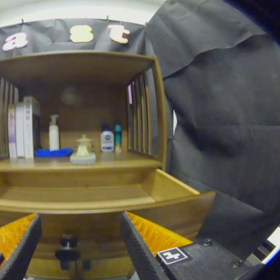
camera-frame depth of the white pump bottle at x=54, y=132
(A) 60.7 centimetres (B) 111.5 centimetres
A
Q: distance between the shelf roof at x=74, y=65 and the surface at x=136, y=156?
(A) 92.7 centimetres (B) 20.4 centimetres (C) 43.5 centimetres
C
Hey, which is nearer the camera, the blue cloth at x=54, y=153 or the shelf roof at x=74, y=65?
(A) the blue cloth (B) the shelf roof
B
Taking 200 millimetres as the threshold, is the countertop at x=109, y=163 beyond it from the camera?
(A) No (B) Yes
B
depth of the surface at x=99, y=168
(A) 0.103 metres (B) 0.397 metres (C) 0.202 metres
B
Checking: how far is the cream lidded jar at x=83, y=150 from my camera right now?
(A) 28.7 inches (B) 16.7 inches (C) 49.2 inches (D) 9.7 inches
B
